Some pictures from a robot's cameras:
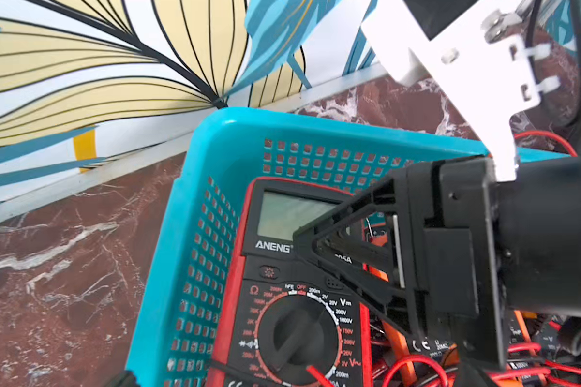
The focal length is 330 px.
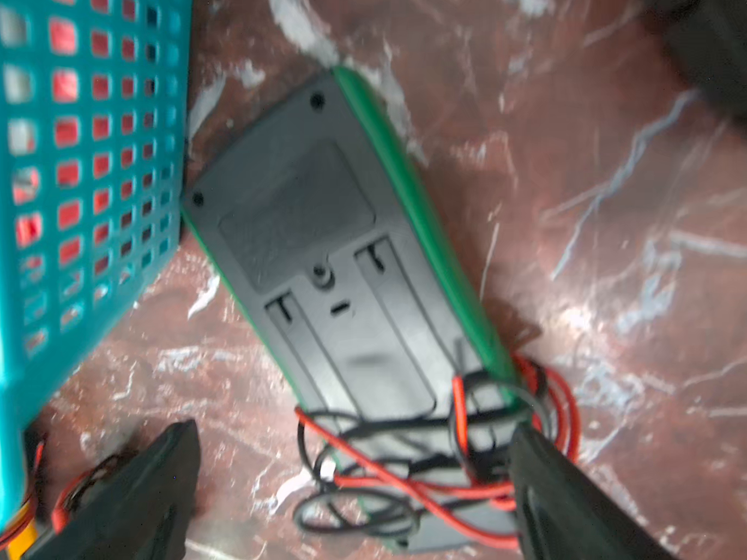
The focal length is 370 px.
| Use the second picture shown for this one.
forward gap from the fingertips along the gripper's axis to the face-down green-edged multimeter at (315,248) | 5 centimetres |
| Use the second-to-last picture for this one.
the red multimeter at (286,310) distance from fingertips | 9 centimetres |
